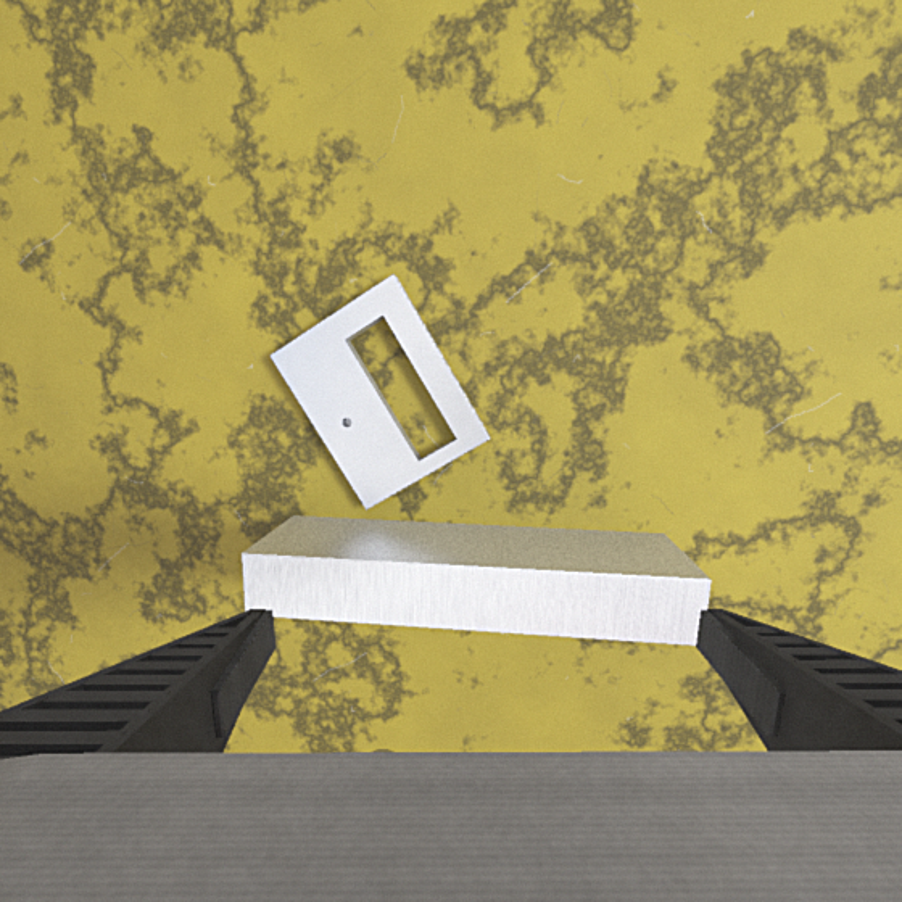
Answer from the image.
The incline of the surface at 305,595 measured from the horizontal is 0°.
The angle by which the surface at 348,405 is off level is 0°.
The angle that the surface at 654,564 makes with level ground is 90°.
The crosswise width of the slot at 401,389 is 2.6 cm.
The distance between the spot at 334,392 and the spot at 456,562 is 11.9 cm.
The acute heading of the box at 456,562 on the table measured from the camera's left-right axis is 1°.
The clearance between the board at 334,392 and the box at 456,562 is 0.9 cm.
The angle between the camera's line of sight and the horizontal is 79°.
